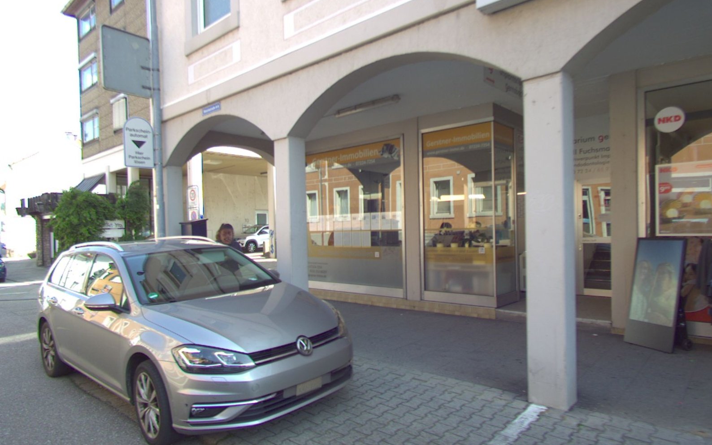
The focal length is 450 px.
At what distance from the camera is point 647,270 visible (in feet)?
17.6

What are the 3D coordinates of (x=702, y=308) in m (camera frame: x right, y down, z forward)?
(4.07, 0.98, 5.34)

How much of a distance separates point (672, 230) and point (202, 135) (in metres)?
7.33

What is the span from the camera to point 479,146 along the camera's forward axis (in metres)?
7.24

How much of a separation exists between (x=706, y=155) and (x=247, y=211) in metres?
23.8

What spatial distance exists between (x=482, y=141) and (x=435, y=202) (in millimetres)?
1906

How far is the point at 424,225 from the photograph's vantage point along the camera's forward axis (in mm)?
7853

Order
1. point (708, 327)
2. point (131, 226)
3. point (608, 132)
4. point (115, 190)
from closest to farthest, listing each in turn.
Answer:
point (708, 327) < point (608, 132) < point (131, 226) < point (115, 190)

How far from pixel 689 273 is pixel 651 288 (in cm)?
50

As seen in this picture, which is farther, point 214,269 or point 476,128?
point 476,128

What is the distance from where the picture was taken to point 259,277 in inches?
186

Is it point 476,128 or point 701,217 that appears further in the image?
point 476,128

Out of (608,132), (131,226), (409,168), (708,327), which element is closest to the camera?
(708,327)

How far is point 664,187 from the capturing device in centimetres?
626

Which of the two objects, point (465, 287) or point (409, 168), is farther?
point (409, 168)

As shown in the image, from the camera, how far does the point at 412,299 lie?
8.02 meters

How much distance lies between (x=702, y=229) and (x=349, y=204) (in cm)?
688

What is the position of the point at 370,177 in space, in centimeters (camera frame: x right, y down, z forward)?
(39, -117, 1213)

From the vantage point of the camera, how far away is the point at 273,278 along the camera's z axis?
460 centimetres

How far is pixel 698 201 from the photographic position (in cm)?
541

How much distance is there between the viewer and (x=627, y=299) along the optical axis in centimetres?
770

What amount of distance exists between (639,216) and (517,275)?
4617 mm

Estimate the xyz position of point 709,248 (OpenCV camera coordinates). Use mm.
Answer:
(3766, 275, 4854)
